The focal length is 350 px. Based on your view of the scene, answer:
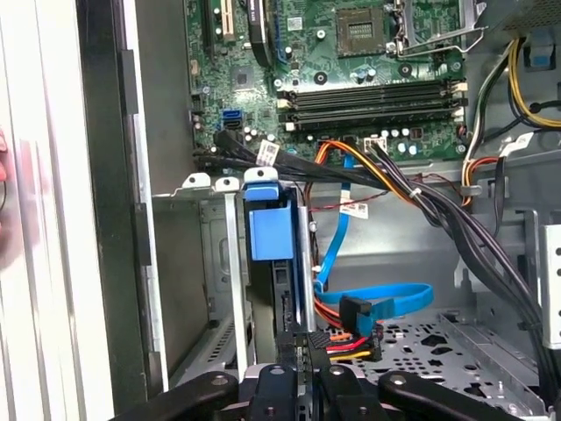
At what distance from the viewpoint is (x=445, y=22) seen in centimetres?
30.0

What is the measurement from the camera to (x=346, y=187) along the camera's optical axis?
0.274 meters

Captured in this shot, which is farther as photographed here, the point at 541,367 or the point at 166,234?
the point at 166,234

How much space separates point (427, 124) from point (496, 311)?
0.549 ft

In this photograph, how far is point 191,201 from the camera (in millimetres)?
313

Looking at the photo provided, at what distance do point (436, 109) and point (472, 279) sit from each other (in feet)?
0.462

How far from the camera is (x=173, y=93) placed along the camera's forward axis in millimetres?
273

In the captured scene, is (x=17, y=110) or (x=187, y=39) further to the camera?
(x=17, y=110)

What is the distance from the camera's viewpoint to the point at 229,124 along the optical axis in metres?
0.313

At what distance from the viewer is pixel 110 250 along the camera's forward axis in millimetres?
170

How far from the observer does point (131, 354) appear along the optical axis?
171 millimetres

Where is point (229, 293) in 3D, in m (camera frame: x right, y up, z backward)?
(-0.048, -0.077, -0.340)

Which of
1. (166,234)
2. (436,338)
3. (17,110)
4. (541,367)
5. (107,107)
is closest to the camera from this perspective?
(107,107)

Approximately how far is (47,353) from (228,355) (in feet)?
0.816

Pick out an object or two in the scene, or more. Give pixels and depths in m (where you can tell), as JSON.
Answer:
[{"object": "blue data cable", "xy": [386, 303]}, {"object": "disk", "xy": [270, 231], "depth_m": 0.180}]

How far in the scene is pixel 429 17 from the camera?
0.988ft

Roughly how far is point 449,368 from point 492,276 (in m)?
0.076

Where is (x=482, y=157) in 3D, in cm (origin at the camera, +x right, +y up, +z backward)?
(18.3, 5.1, -30.9)
